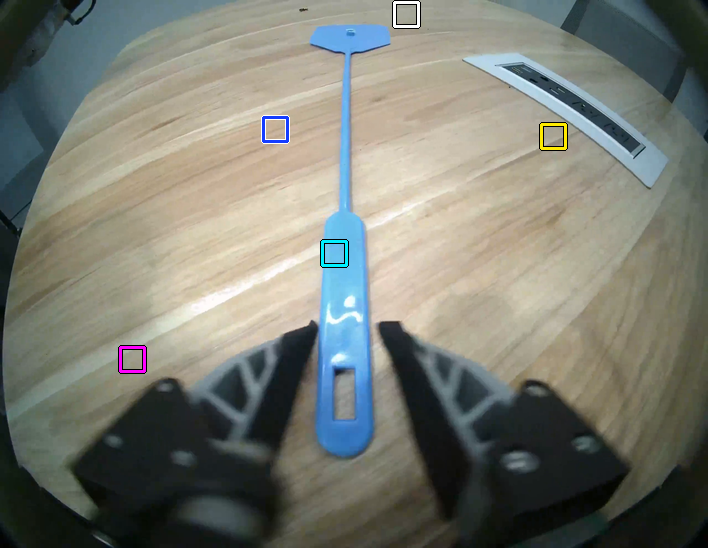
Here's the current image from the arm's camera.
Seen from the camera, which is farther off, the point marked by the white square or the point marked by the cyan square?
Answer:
the point marked by the white square
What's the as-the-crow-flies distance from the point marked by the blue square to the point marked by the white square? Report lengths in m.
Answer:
0.433 m
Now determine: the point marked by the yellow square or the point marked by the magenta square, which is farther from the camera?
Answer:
the point marked by the yellow square
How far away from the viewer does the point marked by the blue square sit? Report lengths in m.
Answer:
0.203 m
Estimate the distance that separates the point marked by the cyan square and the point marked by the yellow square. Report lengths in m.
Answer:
0.222 m
